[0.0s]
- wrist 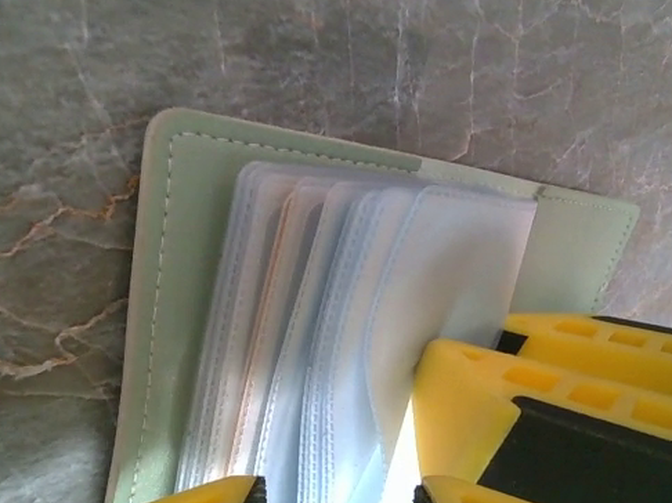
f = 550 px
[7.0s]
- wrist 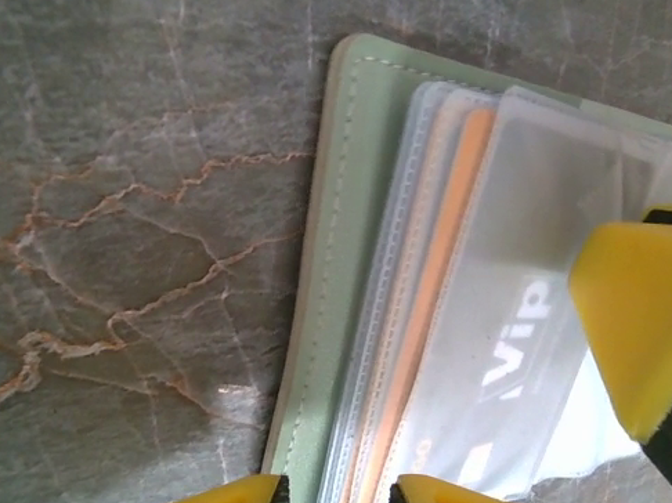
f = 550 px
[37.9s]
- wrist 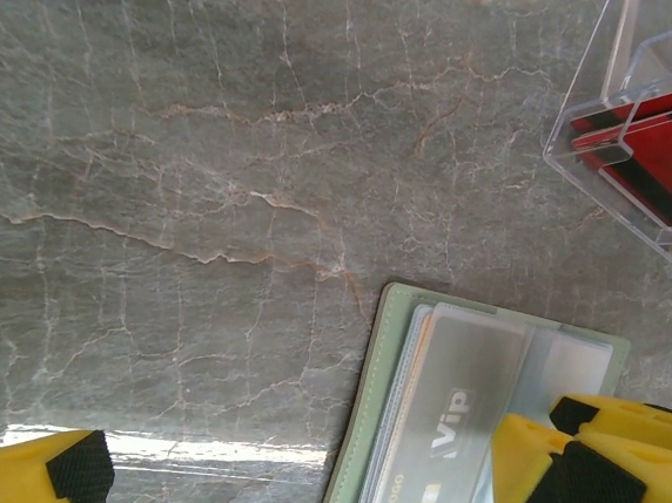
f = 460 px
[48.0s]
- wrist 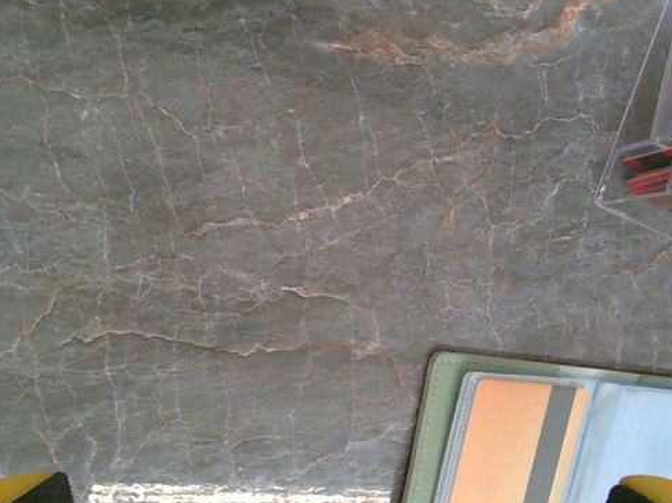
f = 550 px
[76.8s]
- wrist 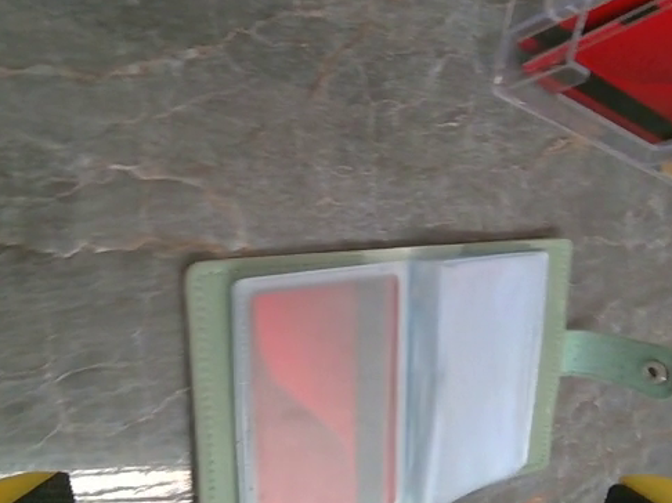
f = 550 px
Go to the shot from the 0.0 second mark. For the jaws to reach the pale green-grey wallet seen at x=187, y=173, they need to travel 2.5 cm to the left, 5.2 cm up and 1.9 cm forward.
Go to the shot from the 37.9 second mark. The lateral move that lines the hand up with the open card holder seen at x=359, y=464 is 0.9 cm to the right.
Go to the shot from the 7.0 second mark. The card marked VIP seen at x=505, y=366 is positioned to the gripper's right.
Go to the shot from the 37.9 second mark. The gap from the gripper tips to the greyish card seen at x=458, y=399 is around 11.0 cm.
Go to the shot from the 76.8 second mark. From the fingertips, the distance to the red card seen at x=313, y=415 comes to 8.4 cm.
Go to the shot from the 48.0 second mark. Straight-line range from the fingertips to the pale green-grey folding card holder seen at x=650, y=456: 20.2 cm.
